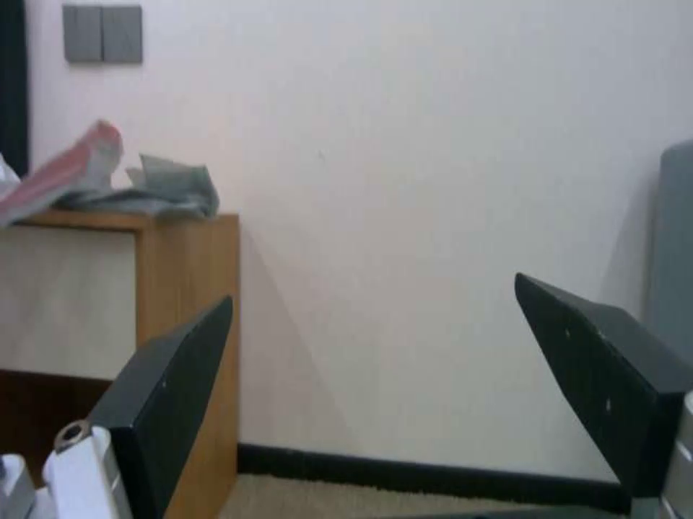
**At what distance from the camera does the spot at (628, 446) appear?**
~0.078 m

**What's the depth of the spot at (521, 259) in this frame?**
~0.749 m

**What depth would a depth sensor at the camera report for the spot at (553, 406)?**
~0.773 m

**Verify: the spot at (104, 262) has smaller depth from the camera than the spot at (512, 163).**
Yes

